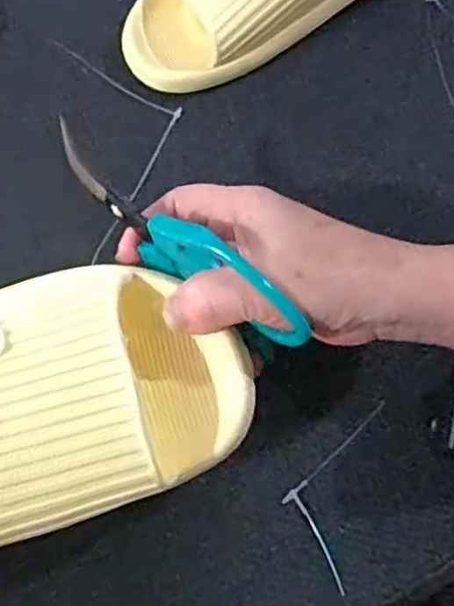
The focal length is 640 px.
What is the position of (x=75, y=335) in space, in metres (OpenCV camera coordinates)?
(-0.062, 0.012, 0.270)

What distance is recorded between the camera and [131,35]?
424 millimetres

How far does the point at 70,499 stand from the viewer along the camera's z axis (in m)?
0.256

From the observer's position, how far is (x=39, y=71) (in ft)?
1.418

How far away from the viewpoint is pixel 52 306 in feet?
0.907

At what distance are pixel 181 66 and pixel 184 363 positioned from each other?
0.219 meters

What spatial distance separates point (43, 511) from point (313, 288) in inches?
5.23

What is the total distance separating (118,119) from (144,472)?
25.2 centimetres

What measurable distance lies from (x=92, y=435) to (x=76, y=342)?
1.47 inches

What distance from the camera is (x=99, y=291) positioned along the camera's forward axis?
0.923 feet

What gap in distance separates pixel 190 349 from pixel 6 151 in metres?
0.222

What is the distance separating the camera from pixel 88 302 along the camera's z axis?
0.277 metres

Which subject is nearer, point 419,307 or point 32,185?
point 419,307

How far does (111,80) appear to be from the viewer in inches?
16.71

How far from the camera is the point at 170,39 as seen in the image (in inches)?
16.53

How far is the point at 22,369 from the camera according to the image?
0.261 m

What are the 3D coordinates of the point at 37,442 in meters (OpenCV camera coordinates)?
(-0.071, 0.050, 0.253)

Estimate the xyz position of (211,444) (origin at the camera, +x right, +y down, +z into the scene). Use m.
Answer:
(-0.007, 0.059, 0.286)

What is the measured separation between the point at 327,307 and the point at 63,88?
267 mm
